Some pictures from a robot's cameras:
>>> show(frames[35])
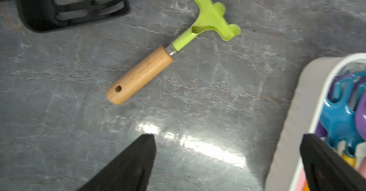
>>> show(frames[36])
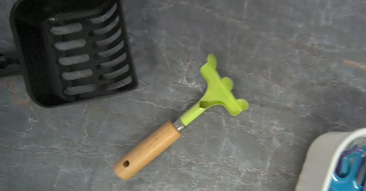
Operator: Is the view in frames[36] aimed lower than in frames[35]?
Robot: no
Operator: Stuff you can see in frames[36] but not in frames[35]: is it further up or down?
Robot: up
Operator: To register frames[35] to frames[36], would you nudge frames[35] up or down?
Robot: down
